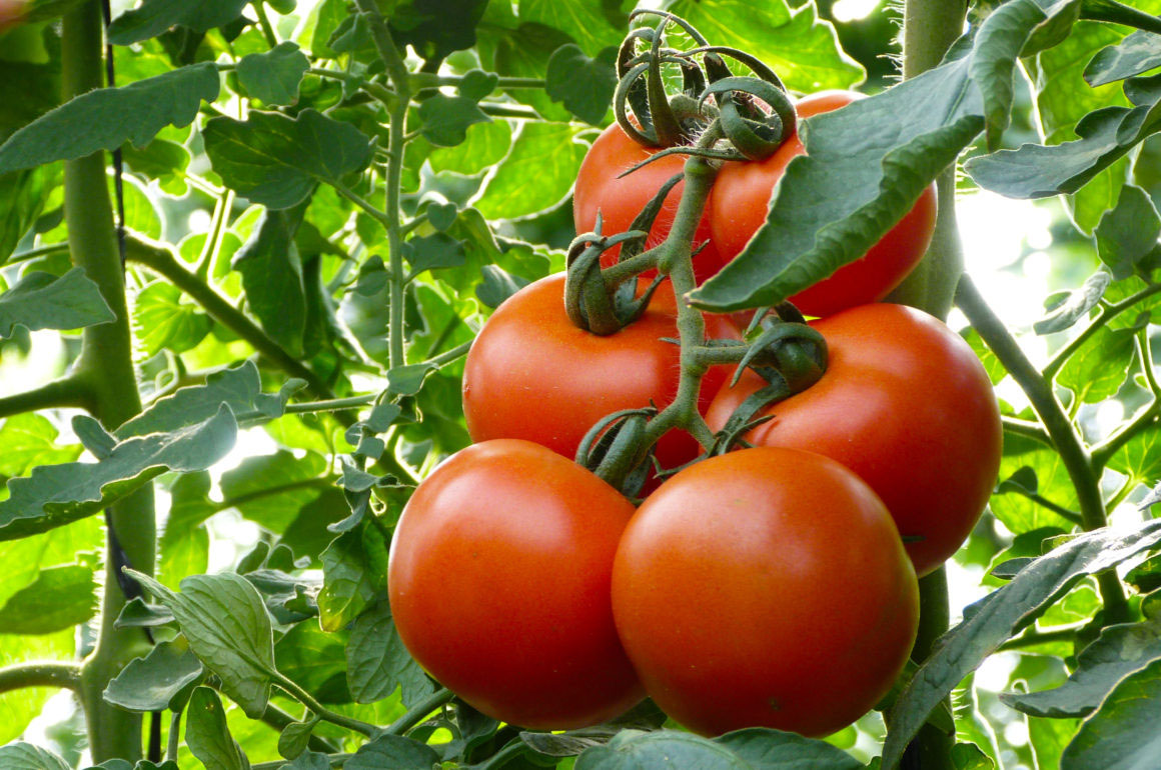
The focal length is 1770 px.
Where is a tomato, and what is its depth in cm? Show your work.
Location: (764, 594)
Edges: (614, 566), (917, 622)
Size in pixels = sqrt((917 - 614)**2 + (622 - 566)**2) = 308 px
Real size ~ 7.0 cm
Depth = focal length * real size / size in pixels = 1770 * 7.0 / 308 = 40.2 cm
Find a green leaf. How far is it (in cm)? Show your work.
Location: (283, 154)
Edges: (209, 155), (370, 152)
Size in pixels = sqrt((370 - 209)**2 + (155 - 152)**2) = 161 px
Real size ~ 5.6 cm
Depth = focal length * real size / size in pixels = 1770 * 5.6 / 161 = 61.6 cm
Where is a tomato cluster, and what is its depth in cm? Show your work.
Location: (724, 525)
Edges: (407, 646), (970, 349)
Size in pixels = sqrt((970 - 407)**2 + (646 - 349)**2) = 637 px
Real size ~ 15.3 cm
Depth = focal length * real size / size in pixels = 1770 * 15.3 / 637 = 42.5 cm
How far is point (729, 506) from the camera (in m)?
0.40
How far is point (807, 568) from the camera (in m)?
0.40
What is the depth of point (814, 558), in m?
0.40
